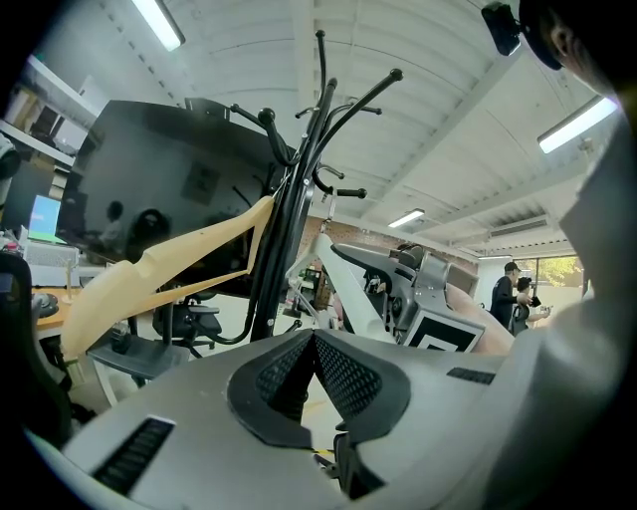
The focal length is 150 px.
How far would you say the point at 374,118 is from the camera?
51.85 inches

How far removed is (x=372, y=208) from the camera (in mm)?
3512

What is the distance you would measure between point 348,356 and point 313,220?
4.029m

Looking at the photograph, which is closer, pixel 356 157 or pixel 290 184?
pixel 290 184

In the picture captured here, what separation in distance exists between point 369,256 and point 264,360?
5.88 inches

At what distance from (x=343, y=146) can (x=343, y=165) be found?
1.427ft

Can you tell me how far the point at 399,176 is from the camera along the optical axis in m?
2.084

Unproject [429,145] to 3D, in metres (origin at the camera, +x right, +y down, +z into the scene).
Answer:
(1.376, -1.262, 1.339)

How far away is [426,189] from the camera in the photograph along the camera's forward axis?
2.305 meters

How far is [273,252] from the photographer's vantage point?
0.788 feet

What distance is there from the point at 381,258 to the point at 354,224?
4.050m

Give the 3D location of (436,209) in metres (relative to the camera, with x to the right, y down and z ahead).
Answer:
(2.750, -0.924, 2.824)

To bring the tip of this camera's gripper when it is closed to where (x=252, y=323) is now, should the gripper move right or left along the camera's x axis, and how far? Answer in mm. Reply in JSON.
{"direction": "left", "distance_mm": 118}

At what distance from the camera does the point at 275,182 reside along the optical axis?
1.935ft

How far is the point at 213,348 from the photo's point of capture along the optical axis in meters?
1.306

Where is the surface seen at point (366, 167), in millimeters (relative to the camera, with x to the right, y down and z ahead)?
(851, -1371, 2248)

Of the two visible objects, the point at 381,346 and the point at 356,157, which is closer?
the point at 381,346

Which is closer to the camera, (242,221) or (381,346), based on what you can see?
(381,346)

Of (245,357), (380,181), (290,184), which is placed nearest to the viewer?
(245,357)

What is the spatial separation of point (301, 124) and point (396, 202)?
2561 millimetres

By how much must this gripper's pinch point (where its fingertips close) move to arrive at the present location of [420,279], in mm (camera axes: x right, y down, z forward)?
(93, -25, 17)

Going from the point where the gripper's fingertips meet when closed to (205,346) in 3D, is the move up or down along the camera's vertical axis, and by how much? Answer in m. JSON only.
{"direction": "down", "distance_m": 0.997}

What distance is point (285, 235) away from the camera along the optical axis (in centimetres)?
24.3

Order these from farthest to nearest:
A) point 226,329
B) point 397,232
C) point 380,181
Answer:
point 397,232
point 380,181
point 226,329

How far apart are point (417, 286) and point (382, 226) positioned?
4.331 meters

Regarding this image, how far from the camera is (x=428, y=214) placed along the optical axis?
313.4cm

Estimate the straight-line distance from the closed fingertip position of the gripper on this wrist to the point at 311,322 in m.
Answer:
3.062
